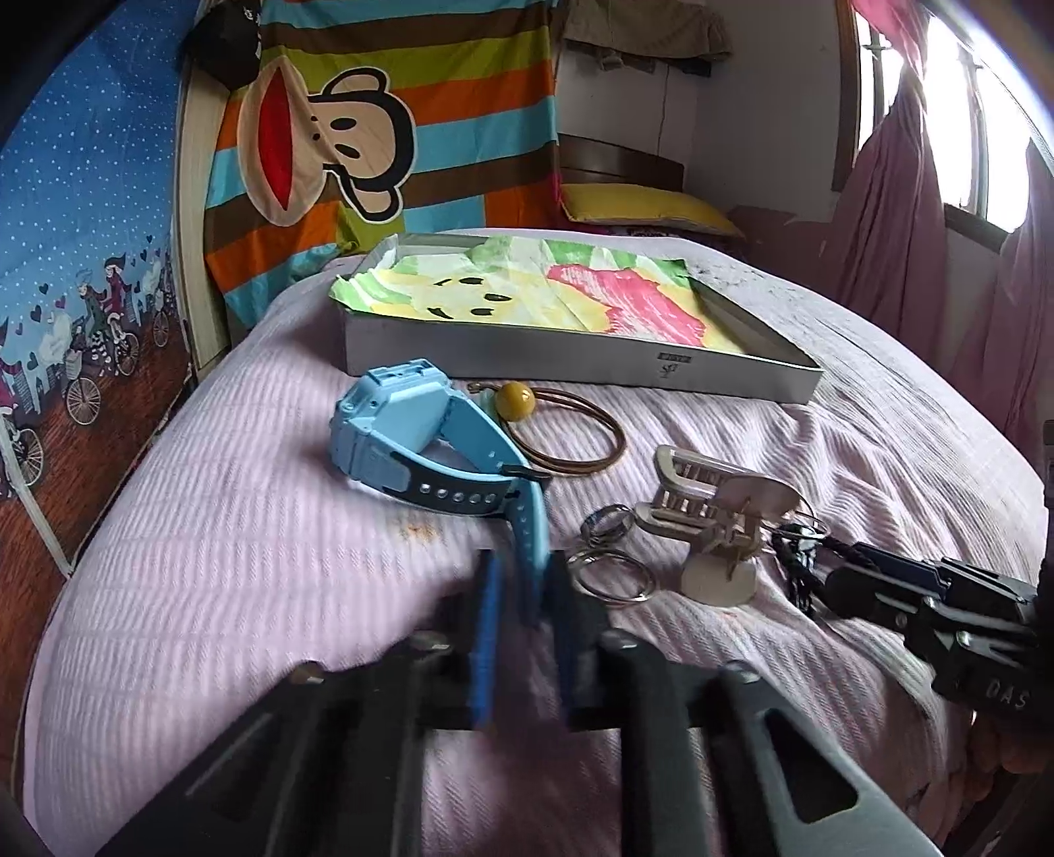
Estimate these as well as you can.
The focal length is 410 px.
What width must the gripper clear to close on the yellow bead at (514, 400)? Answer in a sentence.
The estimated width of the yellow bead at (514, 400) is 1.8 cm.

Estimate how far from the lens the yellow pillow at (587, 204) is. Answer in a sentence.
The camera depth at the yellow pillow at (587, 204) is 113.8 cm.

